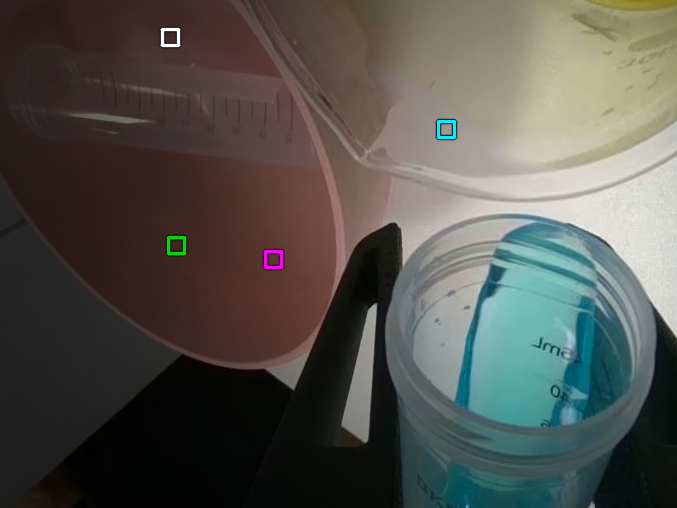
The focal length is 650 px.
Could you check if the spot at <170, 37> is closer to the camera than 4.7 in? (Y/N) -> N
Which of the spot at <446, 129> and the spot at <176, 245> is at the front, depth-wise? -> the spot at <446, 129>
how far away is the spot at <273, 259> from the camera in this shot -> 10 in
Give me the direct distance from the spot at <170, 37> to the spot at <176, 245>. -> 3 in
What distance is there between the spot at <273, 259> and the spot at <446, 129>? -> 3 in
